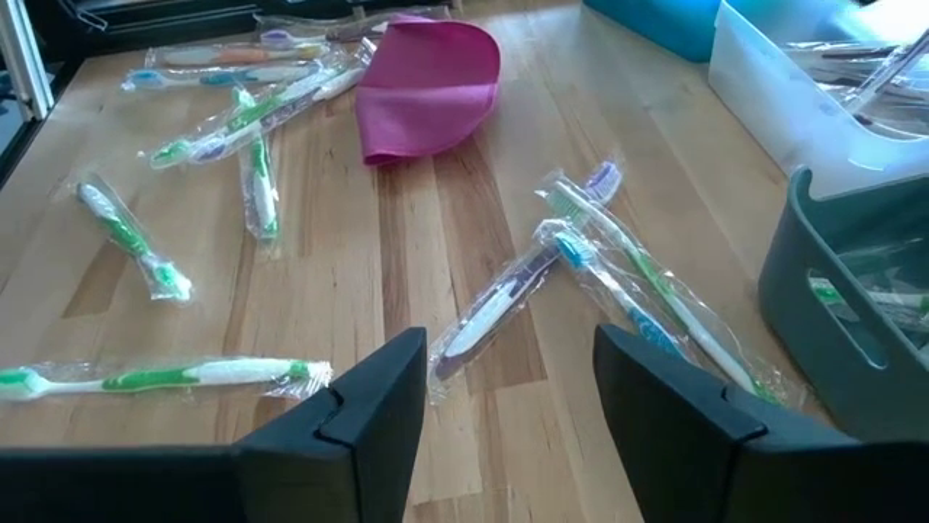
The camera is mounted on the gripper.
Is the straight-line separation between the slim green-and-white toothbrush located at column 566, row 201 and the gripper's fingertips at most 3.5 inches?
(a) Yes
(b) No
b
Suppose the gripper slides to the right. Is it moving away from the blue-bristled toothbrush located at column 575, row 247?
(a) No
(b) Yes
a
